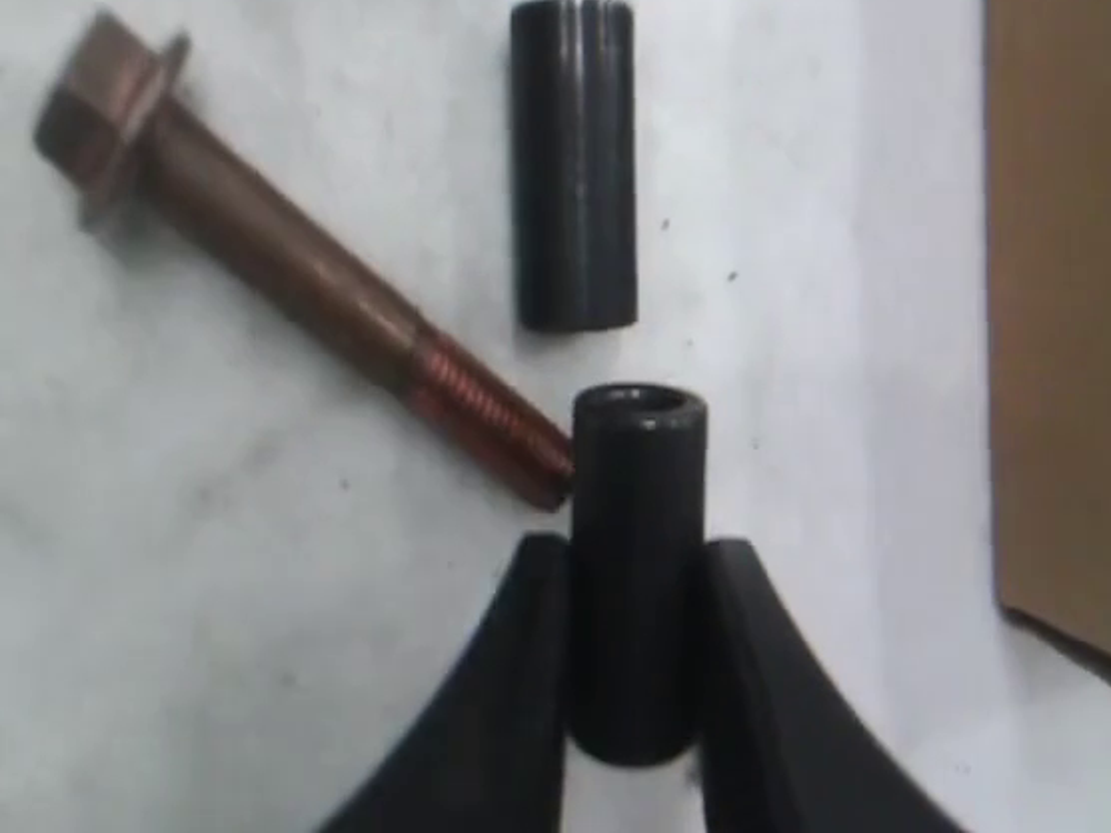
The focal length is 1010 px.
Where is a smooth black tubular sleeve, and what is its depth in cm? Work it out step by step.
Position in the image: (634, 456)
Edge pixels: (633, 766), (641, 384)
Size in pixels = sqrt((641 - 633)**2 + (766 - 384)**2) = 382 px
Real size ~ 4.2 cm
Distance from the camera = focal length * real size / size in pixels = 1010 * 4.2 / 382 = 11.1 cm
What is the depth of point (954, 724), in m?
0.210
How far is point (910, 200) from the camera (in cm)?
19.2
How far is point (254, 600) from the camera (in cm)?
14.8
